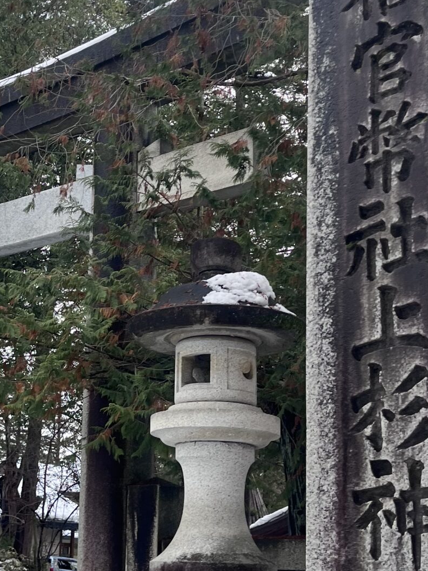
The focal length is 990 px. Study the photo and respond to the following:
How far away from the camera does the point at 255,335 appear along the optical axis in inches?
212

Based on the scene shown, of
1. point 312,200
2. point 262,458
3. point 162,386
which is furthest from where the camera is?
point 262,458

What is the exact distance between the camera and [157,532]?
709 cm

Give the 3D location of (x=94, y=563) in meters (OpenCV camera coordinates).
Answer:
(-0.87, 2.01, 7.17)

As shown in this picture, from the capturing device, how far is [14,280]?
730 centimetres

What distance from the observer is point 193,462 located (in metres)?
5.27

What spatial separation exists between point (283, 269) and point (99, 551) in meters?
2.50

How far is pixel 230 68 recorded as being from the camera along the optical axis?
261 inches

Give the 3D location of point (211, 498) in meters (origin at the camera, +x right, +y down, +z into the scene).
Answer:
(-0.02, 1.11, 5.19)

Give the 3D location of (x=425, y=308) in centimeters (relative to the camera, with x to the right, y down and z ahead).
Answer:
(66, 7, 318)

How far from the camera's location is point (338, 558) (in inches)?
125

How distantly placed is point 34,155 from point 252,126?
374 centimetres

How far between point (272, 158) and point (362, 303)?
283cm

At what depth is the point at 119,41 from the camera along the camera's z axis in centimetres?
762

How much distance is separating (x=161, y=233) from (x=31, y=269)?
1.02 m

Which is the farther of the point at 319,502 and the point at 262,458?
the point at 262,458

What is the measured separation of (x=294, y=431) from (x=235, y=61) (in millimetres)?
2858

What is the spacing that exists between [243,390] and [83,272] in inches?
79.8

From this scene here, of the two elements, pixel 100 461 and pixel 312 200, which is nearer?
pixel 312 200

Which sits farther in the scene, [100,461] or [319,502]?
[100,461]

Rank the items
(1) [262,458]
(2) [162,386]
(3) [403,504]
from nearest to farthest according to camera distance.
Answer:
(3) [403,504]
(2) [162,386]
(1) [262,458]

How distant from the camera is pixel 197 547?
5122 millimetres

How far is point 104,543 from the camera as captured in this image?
23.6 ft
